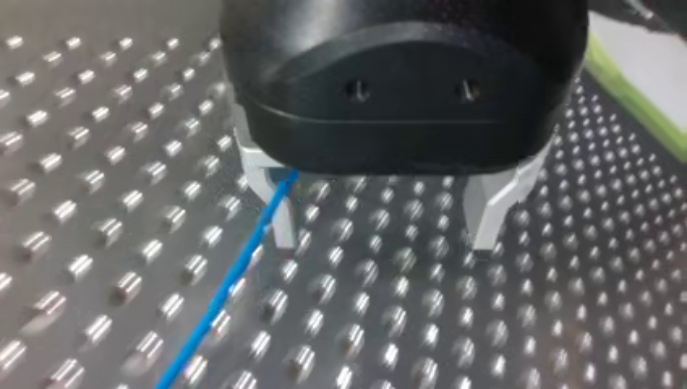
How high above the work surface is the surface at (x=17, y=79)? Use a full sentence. Relative to the work surface, the height of the surface at (x=17, y=79) is 0 cm.
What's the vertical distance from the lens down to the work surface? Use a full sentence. The lens's height over the work surface is 14 cm.
